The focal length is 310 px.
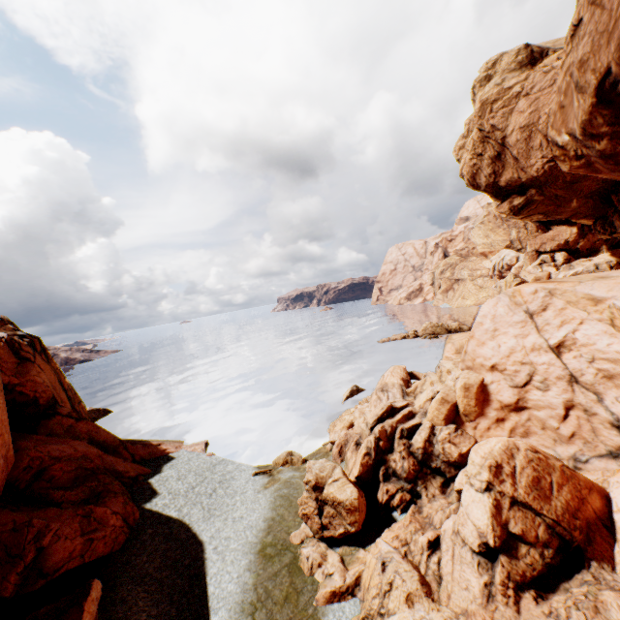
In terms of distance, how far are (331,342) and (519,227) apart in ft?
185

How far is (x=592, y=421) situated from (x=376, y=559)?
32.6ft

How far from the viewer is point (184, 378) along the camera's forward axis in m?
60.5

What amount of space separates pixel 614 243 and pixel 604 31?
76727 millimetres

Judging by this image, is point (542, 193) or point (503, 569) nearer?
point (503, 569)

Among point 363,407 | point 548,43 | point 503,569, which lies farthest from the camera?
point 548,43

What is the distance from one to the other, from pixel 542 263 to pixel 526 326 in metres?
67.2

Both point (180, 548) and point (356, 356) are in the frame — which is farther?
point (356, 356)

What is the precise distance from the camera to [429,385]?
725 inches

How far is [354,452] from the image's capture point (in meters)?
18.7

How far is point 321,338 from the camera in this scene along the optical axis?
7838 cm

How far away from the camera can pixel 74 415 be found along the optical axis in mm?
24906

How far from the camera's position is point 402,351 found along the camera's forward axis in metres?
50.9

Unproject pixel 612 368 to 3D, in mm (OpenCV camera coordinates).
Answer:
(11063, 2142, 11328)

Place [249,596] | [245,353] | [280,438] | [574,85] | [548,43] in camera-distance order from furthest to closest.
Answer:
[245,353], [548,43], [280,438], [249,596], [574,85]

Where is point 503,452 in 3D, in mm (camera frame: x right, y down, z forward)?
(6317, 4671, 10133)

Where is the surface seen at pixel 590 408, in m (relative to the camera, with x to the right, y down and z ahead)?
(10.95, 3.84, 12.10)

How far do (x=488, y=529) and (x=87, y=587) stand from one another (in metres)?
12.7

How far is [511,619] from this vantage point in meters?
8.25

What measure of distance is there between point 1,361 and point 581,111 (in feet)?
113

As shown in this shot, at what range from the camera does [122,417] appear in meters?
42.7

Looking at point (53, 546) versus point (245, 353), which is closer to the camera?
point (53, 546)

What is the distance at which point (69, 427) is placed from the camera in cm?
2359
